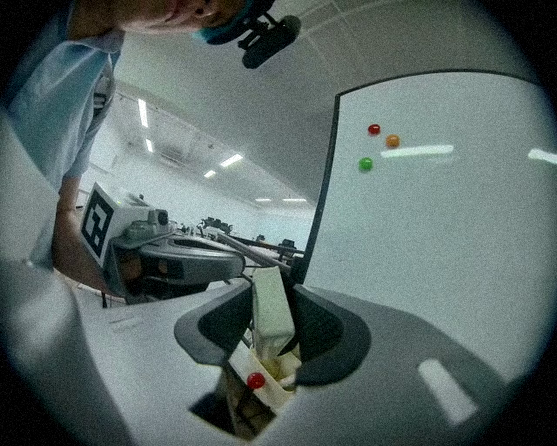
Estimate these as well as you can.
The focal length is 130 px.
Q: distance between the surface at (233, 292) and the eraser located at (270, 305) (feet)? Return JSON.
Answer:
{"value_ft": 0.1}
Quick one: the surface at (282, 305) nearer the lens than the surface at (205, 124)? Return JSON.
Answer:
{"value": true}
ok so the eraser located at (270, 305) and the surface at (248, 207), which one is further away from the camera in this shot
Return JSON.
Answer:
{"value": "surface at (248, 207)"}
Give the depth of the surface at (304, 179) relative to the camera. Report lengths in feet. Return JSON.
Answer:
{"value_ft": 8.0}
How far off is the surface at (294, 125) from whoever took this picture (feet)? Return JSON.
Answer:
{"value_ft": 6.6}
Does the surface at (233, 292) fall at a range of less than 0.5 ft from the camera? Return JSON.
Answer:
{"value": true}
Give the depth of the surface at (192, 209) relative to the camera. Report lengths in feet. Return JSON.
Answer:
{"value_ft": 16.2}
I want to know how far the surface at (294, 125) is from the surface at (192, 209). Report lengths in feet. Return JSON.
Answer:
{"value_ft": 16.4}
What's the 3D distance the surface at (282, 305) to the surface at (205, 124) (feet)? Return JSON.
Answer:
{"value_ft": 6.4}
